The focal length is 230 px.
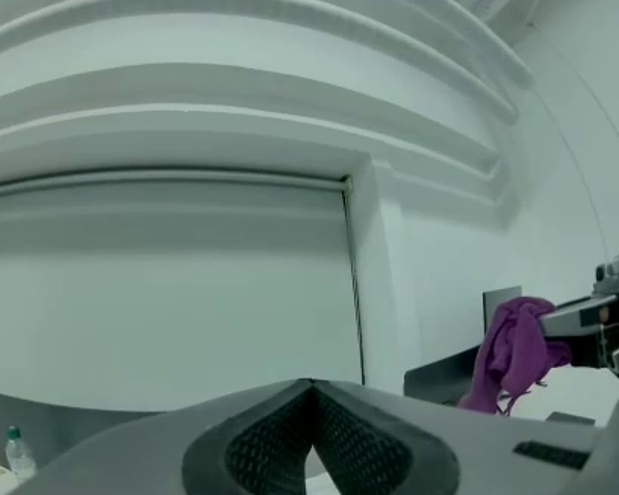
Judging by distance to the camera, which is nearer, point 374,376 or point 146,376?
point 146,376

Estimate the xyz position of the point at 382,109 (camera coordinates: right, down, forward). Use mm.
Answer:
(309, -601, 893)

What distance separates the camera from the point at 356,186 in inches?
38.23

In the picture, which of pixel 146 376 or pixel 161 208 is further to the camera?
pixel 161 208

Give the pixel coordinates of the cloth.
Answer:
(513, 350)

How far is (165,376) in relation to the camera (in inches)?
24.09

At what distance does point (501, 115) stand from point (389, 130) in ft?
1.933

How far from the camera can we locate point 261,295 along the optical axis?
793 millimetres

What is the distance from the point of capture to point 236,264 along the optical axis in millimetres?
798

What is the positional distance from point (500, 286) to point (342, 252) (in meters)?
0.905

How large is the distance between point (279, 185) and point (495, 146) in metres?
1.389

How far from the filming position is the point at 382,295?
773 mm

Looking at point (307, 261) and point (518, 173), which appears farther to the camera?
point (518, 173)

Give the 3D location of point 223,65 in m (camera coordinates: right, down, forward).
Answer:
(-0.293, -0.628, 0.654)

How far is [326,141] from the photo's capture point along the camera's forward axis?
2.674ft

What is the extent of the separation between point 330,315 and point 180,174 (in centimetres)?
79.2

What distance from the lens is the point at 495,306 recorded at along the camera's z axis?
55.6 centimetres

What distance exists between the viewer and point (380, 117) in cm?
93.4
